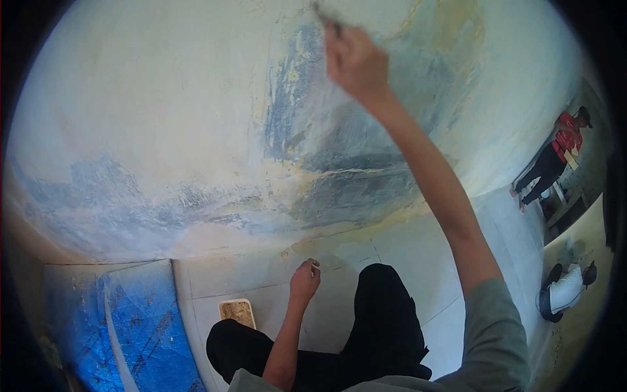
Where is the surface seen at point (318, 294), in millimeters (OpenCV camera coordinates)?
(29, 360, 717)

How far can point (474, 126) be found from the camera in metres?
0.482

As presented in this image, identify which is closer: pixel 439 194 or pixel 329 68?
pixel 329 68

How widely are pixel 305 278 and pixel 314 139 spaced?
13.51 inches

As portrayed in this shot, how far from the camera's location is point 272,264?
74.7cm

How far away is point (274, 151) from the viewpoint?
0.391 meters

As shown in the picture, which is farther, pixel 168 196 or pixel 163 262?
pixel 163 262

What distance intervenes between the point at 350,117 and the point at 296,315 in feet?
1.491

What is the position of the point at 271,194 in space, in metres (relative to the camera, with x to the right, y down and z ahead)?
(-0.100, -0.016, 0.506)

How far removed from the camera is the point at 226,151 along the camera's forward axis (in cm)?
35.2

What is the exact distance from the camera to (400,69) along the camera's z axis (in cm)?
28.5

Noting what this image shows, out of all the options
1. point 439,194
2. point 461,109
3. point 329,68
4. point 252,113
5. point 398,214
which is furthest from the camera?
point 398,214

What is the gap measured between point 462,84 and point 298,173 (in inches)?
18.83

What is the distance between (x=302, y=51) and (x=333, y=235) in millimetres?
740

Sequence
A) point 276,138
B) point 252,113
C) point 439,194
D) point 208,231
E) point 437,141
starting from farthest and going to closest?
point 208,231 → point 437,141 → point 276,138 → point 252,113 → point 439,194

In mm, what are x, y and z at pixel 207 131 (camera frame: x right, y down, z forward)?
(-180, -119, 302)

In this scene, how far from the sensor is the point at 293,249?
0.807m

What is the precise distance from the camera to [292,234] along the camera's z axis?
74.2 centimetres

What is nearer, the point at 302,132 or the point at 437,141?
the point at 302,132

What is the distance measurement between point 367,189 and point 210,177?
1.489ft

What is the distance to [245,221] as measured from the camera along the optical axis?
22.92 inches

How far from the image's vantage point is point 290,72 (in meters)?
0.260

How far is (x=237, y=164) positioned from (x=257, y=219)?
0.242 meters
